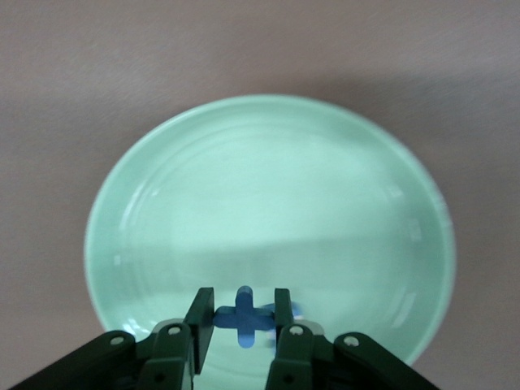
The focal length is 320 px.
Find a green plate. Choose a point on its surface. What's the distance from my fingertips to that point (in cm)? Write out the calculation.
Where the fingertips would meet: pixel (242, 317), depth ≈ 16.4 cm
Green plate: pixel (264, 192), depth ≈ 18.0 cm
Forward = object depth − fingertip depth = 18.0 − 16.4 = 1.6 cm
Right of the fingertips ≈ 1.1 cm
Down from the fingertips ≈ -6.5 cm
Total distance = √(forward² + right² + down²) = √(1.6² + 1.1² + (-6.5)²) = 6.8 cm
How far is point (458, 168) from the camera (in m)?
0.18
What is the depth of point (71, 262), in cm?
20.5
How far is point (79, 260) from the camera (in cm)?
20.5
